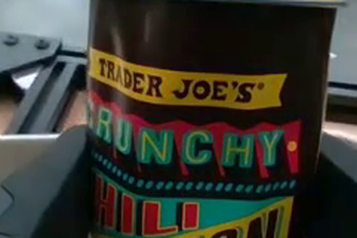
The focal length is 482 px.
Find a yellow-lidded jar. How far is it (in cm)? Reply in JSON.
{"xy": [217, 114], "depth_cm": 7.5}
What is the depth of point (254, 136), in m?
0.08
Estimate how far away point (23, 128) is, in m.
0.25
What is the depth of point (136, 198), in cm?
8.0
